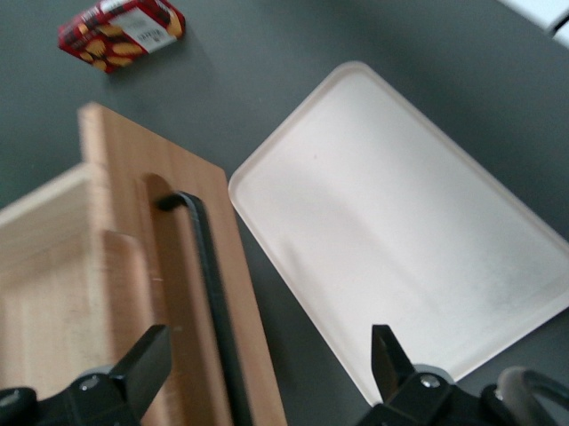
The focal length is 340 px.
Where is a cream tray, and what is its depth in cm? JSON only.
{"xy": [399, 222], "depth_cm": 41.5}
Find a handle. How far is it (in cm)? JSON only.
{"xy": [209, 275], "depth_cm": 23.5}
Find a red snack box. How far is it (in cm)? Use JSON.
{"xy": [121, 32], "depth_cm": 58.6}
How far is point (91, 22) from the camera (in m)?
0.559
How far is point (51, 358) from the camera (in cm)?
34.2
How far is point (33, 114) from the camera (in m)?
0.774
